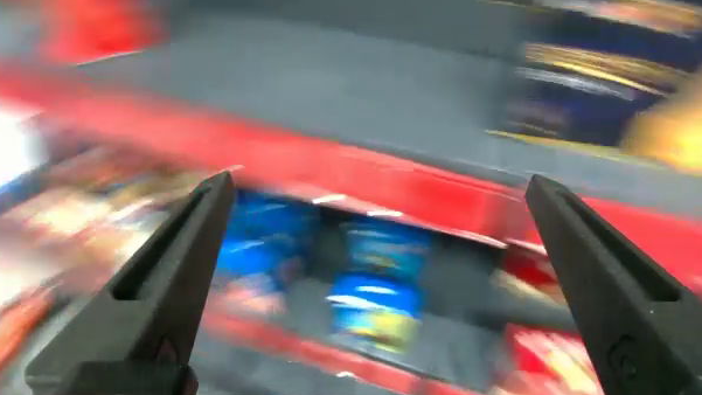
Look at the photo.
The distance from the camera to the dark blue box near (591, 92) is 21.9cm.
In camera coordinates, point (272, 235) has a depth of 54.5cm.
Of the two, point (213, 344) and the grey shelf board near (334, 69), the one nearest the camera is the grey shelf board near (334, 69).
